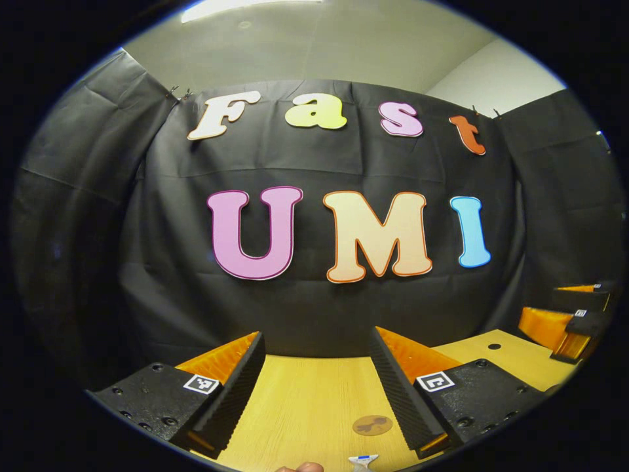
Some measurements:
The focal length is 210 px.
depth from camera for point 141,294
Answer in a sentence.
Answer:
I'd estimate 52.3 centimeters.
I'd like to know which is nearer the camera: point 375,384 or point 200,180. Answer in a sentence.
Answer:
That would be point 375,384.
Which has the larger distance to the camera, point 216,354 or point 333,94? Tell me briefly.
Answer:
point 333,94
